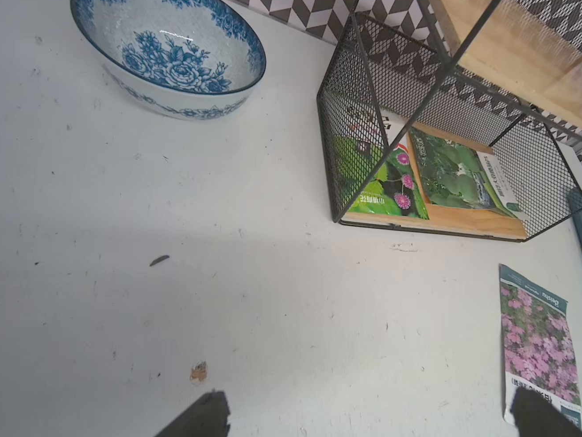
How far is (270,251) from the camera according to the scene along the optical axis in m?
0.247

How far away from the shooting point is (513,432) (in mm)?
240

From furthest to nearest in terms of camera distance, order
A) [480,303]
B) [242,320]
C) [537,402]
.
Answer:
[480,303]
[242,320]
[537,402]

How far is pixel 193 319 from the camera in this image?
20.9 centimetres

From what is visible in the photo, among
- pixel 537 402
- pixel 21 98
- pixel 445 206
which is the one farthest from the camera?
pixel 445 206

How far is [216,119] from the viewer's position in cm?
29.0

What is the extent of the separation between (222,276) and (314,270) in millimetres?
73

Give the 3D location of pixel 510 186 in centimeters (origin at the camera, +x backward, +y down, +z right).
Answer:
(-40.5, -4.7, 34.0)

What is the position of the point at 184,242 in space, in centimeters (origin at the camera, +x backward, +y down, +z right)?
(-23.0, 1.6, -7.3)

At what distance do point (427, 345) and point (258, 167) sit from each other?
21.7 cm

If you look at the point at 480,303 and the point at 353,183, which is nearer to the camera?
the point at 353,183

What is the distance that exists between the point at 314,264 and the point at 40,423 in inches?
6.88

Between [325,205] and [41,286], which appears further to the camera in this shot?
[325,205]

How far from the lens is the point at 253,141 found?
11.55 inches

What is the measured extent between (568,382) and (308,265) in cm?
33.7

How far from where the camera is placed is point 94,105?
0.257 metres

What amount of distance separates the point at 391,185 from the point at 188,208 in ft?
0.653

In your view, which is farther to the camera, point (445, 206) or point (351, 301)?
point (445, 206)

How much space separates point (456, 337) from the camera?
10.55 inches

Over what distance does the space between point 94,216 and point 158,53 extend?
0.455 ft

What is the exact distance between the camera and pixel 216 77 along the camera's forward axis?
0.941 ft

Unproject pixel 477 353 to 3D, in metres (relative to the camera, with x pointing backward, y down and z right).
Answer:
(-0.269, 0.128, 0.188)

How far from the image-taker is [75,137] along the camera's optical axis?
24.1 cm
